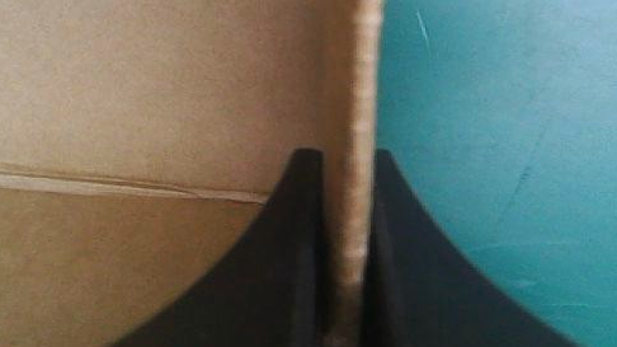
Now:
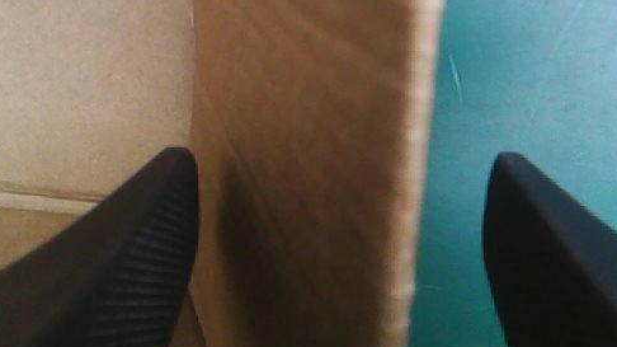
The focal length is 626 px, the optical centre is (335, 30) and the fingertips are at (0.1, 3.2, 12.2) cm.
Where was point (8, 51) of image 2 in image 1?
[14, 43]
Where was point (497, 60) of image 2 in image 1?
[459, 12]
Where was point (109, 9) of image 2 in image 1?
[108, 2]
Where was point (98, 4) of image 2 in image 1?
out of view
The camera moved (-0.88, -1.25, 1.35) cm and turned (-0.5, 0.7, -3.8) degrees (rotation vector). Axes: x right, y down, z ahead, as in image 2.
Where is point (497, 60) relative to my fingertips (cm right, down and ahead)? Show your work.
In image 1: (459, 12)
Lens distortion: small
Corrected for the turn = (459, 12) rotated by (0.5, -0.7, 3.8) degrees = (452, 15)
Shift in x = 452 − 497 = -45 px
Pixels from centre = 452 − 335 = 117 px
Depth = (focal length × move right − pixels from centre × move ahead) ÷ shift = (626 × (-0.88) − 117 × 1.35) ÷ (-45) = (-550.88 − 157.95) ÷ (-45) = -708.83 ÷ (-45) = 15.8 cm
Right of the camera = (x − centre x) × depth ÷ focal length = (497 − 335) × 15.8 ÷ 626 = 4.1 cm
Down from the camera = (y − centre y) × depth ÷ focal length = (60 − 30) × 15.8 ÷ 626 = 0.8 cm
From the fingertips = (right, down, depth) − fingertips = (4.1, 0.8, 15.8) − (0.1, 3.2, 12.2) = (4.0, -2.4, 3.6) cm
Between the fingers? no
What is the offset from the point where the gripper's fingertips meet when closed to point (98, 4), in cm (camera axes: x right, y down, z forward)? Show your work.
In image 1: out of view, so can't triangulate
Depth ≈ 16.6 cm
Right of the camera = (x − centre x) × depth ÷ focal length = (98 − 335) × 16.6 ÷ 626 = -6.3 cm
Down from the camera = (y − centre y) × depth ÷ focal length = (4 − 30) × 16.6 ÷ 626 = -0.7 cm
From the fingertips = (right, down, depth) − fingertips = (-6.3, -0.7, 16.6) − (0.1, 3.2, 12.2) = (-6.4, -3.9, 4.4) cm
Between the fingers? no
